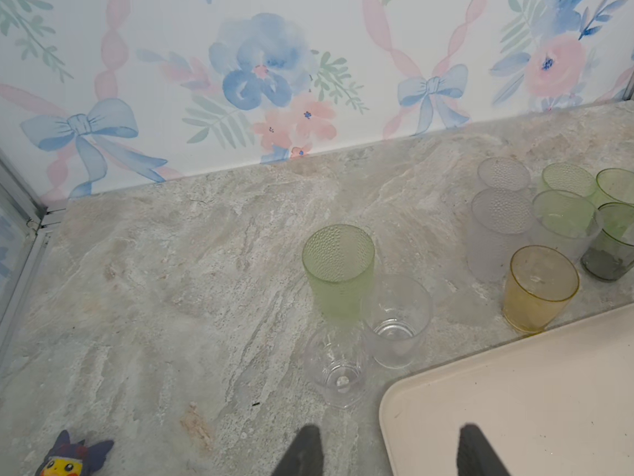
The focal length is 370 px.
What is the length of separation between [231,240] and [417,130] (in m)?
0.411

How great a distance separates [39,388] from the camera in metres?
0.467

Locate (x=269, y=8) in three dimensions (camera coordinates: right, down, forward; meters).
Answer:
(-0.063, -0.312, 0.560)

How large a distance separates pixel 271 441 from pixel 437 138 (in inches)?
21.50

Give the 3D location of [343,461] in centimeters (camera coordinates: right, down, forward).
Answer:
(2.8, 19.7, 36.0)

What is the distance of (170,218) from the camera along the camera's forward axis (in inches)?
24.47

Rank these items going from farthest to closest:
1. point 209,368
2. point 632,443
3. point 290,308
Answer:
point 290,308
point 209,368
point 632,443

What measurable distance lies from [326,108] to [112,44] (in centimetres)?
30.9

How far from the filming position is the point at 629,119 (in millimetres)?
657

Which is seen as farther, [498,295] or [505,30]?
[505,30]

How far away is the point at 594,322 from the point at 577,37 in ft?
1.852

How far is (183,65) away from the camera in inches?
23.57

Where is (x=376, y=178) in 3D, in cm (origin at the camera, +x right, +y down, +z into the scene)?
(10.5, -9.4, 62.7)

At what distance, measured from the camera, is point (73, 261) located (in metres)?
0.587

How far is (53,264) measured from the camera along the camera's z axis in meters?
0.587

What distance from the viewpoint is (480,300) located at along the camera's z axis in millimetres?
449

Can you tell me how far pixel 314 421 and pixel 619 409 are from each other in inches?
12.47

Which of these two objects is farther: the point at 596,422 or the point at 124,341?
the point at 124,341

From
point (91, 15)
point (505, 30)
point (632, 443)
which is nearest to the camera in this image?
point (632, 443)

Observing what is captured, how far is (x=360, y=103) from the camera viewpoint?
2.217 ft

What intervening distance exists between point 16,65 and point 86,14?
11.4 centimetres

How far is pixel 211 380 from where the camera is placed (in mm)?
438

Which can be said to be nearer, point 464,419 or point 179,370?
point 464,419
